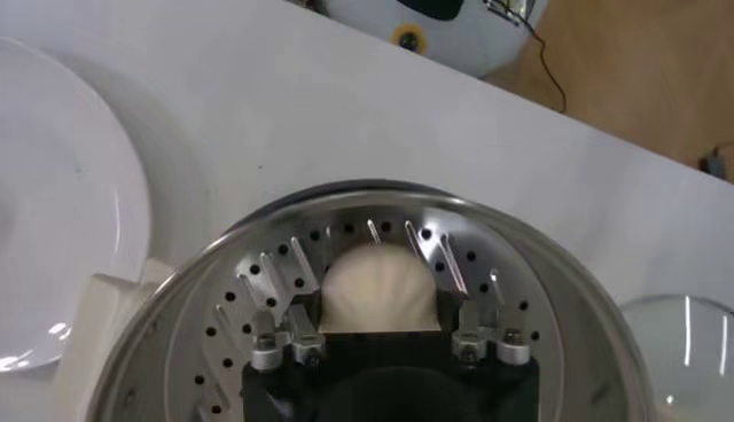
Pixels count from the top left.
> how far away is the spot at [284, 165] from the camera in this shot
39.2 cm.
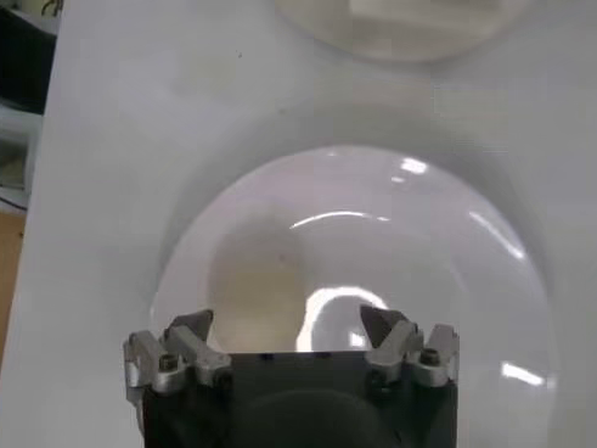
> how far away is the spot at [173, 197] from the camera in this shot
33.2 cm.
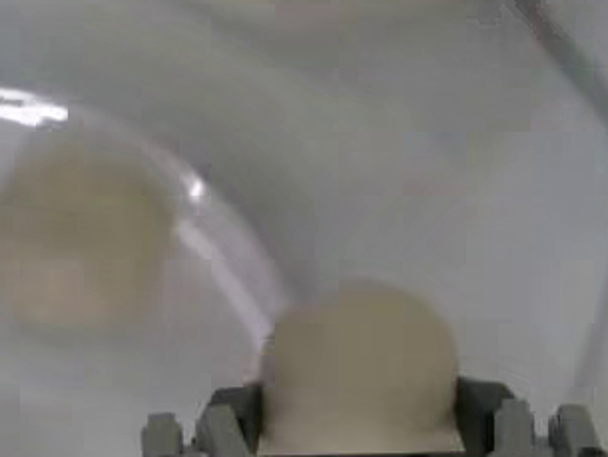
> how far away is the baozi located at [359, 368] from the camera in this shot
22.7 cm.
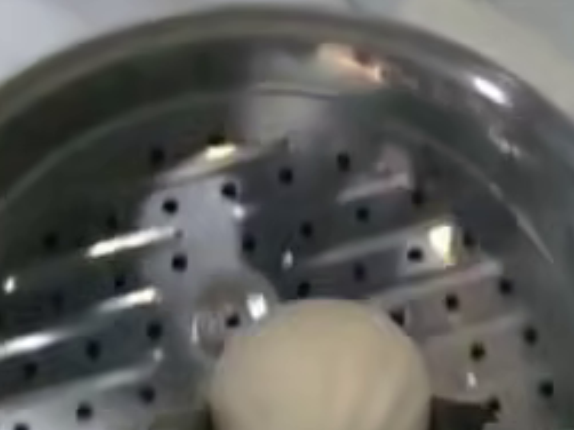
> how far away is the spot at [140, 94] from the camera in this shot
28.0 cm.
